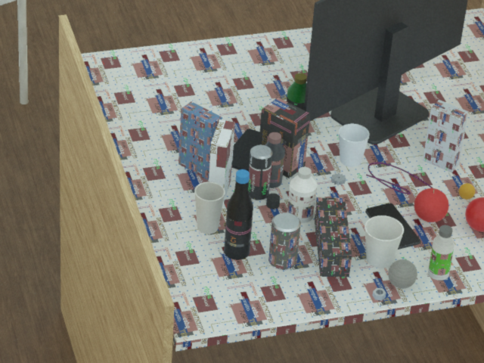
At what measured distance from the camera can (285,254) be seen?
402.5 centimetres

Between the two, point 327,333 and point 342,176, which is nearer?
point 342,176

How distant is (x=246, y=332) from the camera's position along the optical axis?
3897mm

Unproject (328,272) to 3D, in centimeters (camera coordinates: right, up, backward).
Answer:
(19.8, -20.8, -404.2)

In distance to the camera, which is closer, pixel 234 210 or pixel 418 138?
pixel 234 210

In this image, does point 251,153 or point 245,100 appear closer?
point 251,153

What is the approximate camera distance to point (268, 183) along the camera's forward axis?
422.5cm

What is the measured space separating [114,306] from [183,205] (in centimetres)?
33.9

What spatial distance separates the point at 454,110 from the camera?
4303 millimetres

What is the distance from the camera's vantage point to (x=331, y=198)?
416.5 centimetres

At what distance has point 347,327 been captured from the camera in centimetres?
526.5

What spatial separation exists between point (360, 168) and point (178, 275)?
611 millimetres

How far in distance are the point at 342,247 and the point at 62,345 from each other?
1.374 m

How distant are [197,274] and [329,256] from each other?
0.302m

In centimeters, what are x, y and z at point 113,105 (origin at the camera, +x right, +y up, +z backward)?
(-32.9, 19.4, -451.3)

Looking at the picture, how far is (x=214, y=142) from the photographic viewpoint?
162.35 inches

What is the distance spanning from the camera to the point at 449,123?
430.0cm

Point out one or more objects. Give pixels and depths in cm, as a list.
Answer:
- cup (209, 206): 407.8 cm
